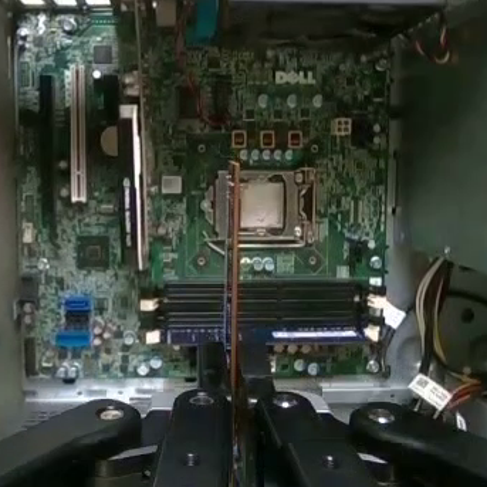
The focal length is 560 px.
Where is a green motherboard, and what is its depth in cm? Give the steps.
Position in the image: (297, 115)
Edge pixels: (20, 196), (385, 192)
Size in pixels = √((385 − 20)² + (196 − 192)²) = 365 px
True size ≈ 24.4 cm
Depth = focal length × true size ÷ size in pixels = 560 × 24.4 ÷ 365 = 37.4 cm
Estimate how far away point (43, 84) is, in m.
0.36
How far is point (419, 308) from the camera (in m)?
0.39
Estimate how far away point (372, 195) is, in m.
0.38
